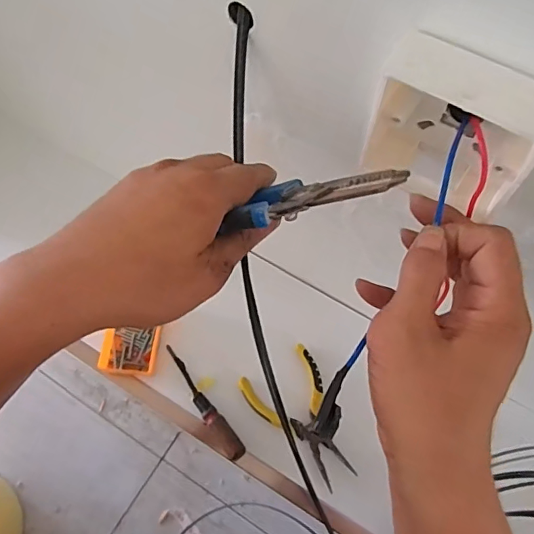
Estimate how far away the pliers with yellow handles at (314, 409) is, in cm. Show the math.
Edges: (299, 343), (331, 492)
True size parallel to the image plane: about 17.4 cm
Size in pixels = sqrt((331 - 299)^2 + (492 - 343)^2) = 152 px
Focal length: about 500 px
Distance = focal length * true size / size in pixels = 500 * 17.4 / 152 = 57.2 cm
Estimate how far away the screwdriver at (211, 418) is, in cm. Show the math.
Edges: (166, 347), (245, 453)
True size parallel to the image plane: about 15.5 cm
Size in pixels = sqrt((245 - 166)^2 + (453 - 347)^2) = 132 px
Distance = focal length * true size / size in pixels = 500 * 15.5 / 132 = 58.7 cm
